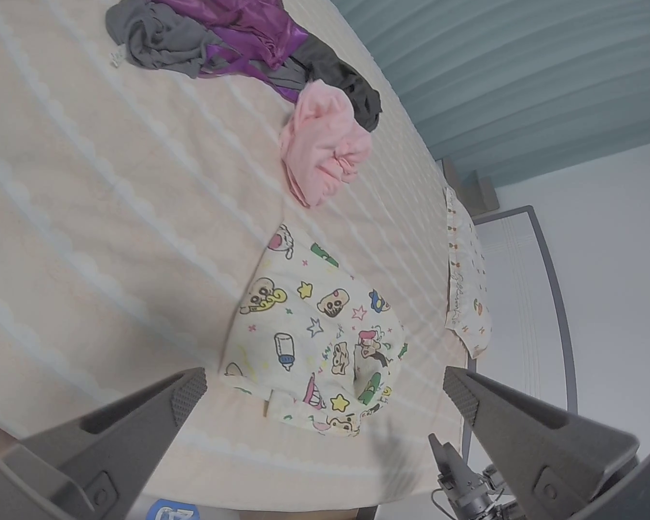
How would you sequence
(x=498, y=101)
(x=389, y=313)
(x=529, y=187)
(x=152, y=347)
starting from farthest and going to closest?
(x=529, y=187), (x=498, y=101), (x=389, y=313), (x=152, y=347)

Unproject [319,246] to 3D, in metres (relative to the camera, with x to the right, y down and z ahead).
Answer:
(-0.008, -0.020, 0.387)

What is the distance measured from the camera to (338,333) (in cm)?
31.9

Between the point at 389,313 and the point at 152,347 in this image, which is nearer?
the point at 152,347

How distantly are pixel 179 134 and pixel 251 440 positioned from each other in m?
0.35

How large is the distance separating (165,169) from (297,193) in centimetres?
18.5

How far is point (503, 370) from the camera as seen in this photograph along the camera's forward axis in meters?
0.89

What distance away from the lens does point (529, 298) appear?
3.221 ft

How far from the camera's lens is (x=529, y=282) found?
1019 mm

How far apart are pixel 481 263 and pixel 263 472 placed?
1.27 meters

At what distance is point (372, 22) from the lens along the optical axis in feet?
3.18

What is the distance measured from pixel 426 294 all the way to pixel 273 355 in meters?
0.59

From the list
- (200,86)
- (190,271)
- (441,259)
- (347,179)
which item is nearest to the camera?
(190,271)

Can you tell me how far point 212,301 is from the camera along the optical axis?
242 mm

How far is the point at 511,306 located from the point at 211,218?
4.249ft

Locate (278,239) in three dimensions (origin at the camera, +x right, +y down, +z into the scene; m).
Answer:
(-0.058, -0.025, 0.309)

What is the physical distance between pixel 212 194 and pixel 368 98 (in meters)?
0.37

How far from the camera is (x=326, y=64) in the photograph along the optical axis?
378 mm

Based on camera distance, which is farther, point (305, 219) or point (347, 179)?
point (347, 179)

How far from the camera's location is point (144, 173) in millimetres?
208

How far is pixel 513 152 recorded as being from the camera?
1322 millimetres

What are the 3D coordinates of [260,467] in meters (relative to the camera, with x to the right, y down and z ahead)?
(-0.073, 0.239, 0.233)

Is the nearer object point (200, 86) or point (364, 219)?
point (200, 86)
